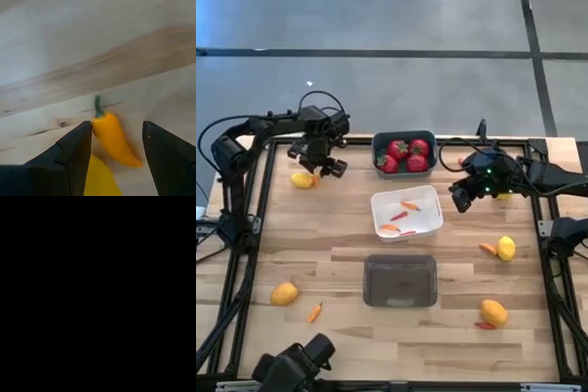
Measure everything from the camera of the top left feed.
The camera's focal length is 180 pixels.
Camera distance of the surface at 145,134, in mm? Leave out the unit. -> 96
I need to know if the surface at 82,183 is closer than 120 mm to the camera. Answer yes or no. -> Yes.
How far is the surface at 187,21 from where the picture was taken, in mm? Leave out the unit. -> 82
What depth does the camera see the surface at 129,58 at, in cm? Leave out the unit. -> 9.5
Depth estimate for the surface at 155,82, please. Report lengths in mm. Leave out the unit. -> 100
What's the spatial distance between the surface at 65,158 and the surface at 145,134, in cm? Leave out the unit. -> 5.1
